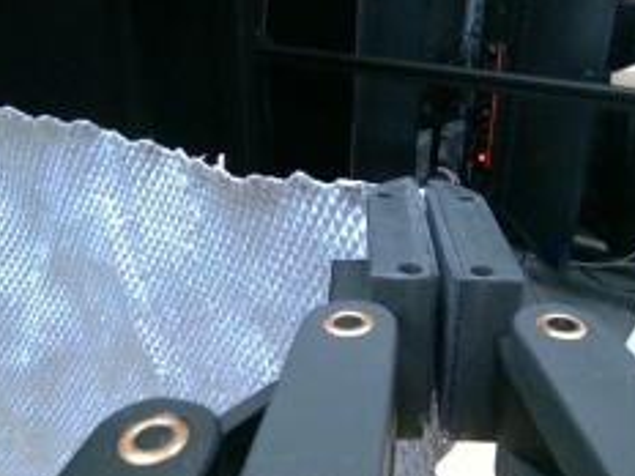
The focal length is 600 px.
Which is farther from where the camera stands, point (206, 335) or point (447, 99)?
point (447, 99)

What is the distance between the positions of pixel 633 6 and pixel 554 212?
57.6cm

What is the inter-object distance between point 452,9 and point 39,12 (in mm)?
1314

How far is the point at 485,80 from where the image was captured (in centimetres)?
111.5

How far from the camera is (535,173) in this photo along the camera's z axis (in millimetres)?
1767

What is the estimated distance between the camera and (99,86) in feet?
4.491

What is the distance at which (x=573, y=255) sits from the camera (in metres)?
1.957

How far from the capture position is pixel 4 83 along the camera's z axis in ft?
4.007

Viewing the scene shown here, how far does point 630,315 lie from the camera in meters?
1.641

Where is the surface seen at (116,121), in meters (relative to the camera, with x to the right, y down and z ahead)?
(-0.465, -0.273, 1.420)

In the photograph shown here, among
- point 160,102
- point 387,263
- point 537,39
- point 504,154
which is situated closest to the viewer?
point 387,263

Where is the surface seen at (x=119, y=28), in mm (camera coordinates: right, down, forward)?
(-444, -473, 1362)

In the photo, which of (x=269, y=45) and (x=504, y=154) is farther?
(x=504, y=154)

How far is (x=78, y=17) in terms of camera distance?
4.236ft

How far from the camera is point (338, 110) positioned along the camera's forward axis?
5.576 ft

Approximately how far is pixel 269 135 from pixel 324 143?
0.185m

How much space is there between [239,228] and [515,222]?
191.2 cm
